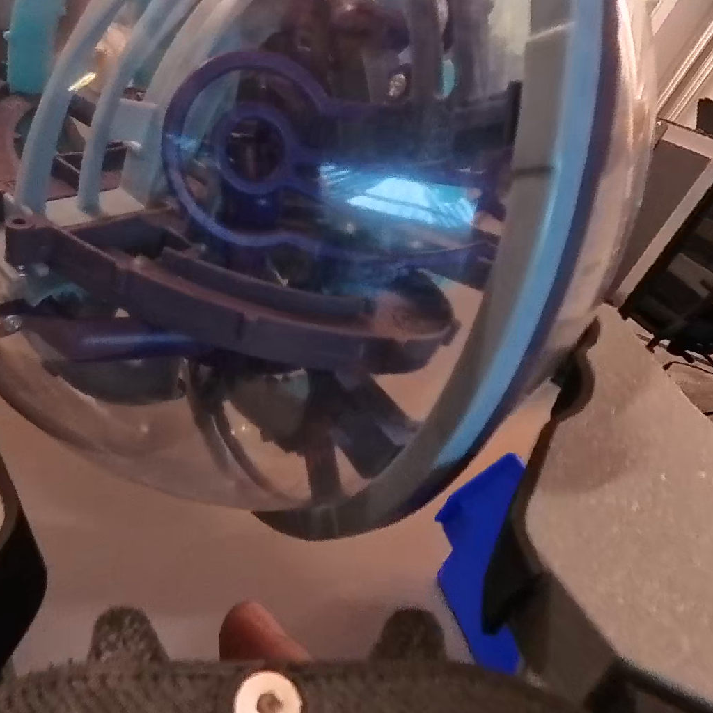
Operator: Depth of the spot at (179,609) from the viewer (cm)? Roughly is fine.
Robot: 25
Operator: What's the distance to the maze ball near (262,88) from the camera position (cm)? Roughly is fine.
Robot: 8
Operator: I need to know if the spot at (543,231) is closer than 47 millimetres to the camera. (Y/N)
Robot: N
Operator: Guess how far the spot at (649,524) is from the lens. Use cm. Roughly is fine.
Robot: 8
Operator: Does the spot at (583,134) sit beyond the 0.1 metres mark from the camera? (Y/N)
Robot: N
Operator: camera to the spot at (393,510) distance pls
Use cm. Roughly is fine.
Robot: 9
